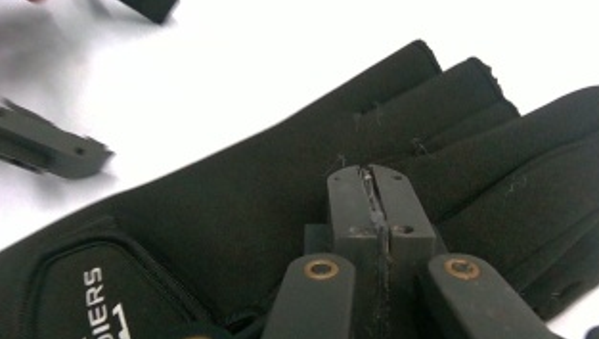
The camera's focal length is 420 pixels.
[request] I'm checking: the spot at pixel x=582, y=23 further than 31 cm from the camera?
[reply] No
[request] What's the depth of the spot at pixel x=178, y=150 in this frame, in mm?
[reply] 182 mm, roughly.
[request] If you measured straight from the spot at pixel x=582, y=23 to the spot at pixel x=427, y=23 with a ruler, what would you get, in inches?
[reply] They're about 3.0 in apart.
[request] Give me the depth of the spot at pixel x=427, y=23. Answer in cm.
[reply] Around 20.7 cm.
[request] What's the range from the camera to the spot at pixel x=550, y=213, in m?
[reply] Close to 0.129 m.
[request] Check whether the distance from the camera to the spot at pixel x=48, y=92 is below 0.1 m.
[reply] No
